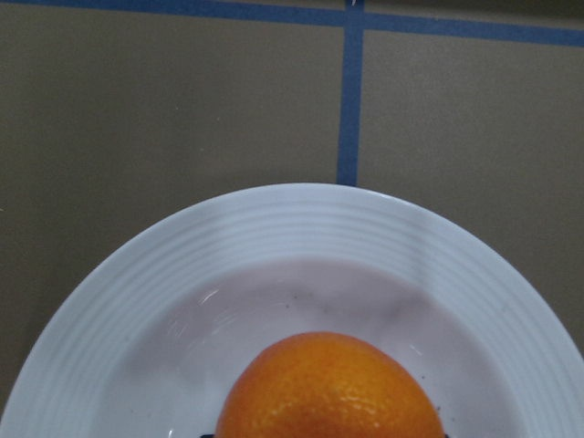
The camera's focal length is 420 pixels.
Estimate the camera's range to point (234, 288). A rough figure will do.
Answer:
Looks like 7 inches.
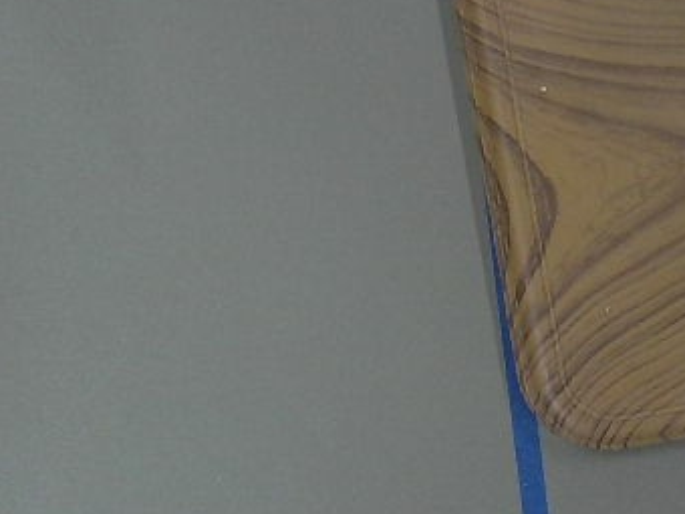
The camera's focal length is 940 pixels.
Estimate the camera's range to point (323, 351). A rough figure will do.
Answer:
Looks like 14 inches.
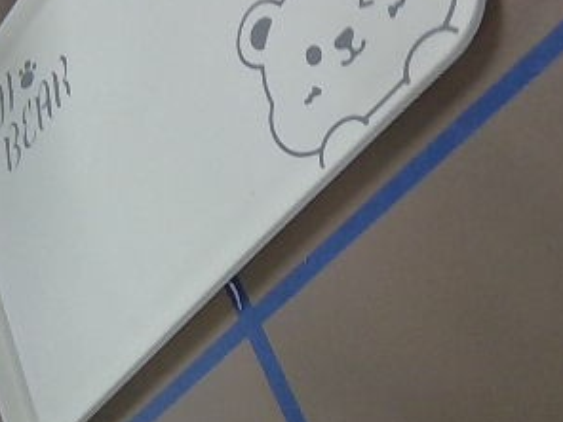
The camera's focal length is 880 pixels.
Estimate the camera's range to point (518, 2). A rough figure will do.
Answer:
Looks like 13 inches.
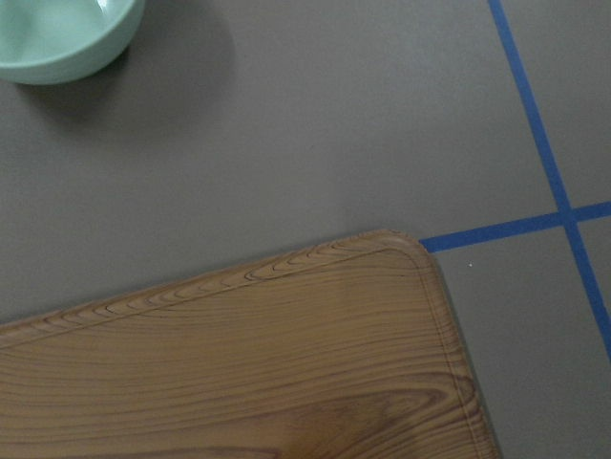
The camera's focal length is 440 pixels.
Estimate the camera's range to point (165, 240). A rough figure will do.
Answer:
Looks like 11 inches.
